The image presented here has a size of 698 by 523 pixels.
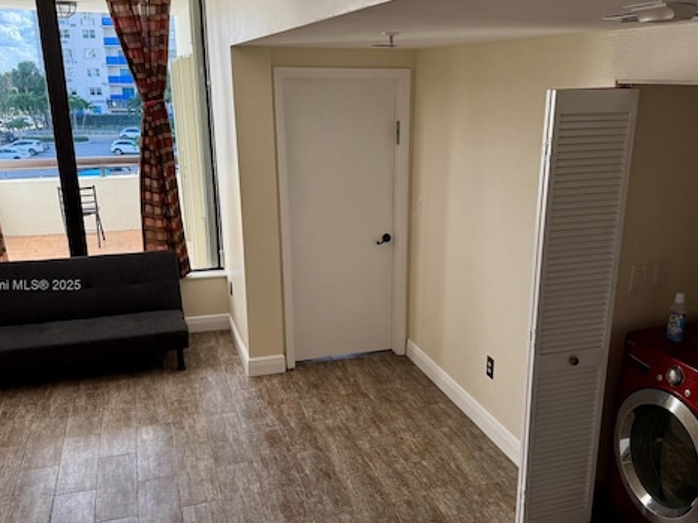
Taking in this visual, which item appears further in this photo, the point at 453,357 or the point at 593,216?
the point at 453,357

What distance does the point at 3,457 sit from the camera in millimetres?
3490

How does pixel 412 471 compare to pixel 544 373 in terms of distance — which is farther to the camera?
pixel 412 471

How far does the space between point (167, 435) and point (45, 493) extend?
27.5 inches

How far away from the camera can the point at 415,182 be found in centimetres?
437

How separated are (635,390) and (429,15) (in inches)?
69.9

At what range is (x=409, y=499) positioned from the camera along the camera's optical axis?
10.1 ft

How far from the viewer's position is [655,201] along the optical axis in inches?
103

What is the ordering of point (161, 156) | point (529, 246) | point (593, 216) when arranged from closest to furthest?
point (593, 216)
point (529, 246)
point (161, 156)

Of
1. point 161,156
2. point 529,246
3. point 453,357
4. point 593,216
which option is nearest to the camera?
point 593,216

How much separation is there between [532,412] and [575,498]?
1.75ft

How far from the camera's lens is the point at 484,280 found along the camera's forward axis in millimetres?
3571

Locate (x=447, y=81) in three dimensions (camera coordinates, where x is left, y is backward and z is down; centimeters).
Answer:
(-58, -384, -106)

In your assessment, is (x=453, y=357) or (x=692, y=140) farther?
(x=453, y=357)

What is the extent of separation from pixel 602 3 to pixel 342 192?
3.03 meters

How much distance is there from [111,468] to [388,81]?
9.37 feet

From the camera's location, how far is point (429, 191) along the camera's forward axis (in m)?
4.20

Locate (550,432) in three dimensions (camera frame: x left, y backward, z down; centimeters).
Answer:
(-85, -267, 72)

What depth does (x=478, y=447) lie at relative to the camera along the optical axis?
353 cm

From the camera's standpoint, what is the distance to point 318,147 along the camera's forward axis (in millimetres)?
4270

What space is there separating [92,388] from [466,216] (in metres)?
2.66

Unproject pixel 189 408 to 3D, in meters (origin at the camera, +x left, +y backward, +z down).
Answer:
(0.99, -4.01, 0.91)

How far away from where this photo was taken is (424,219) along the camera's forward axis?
14.1ft
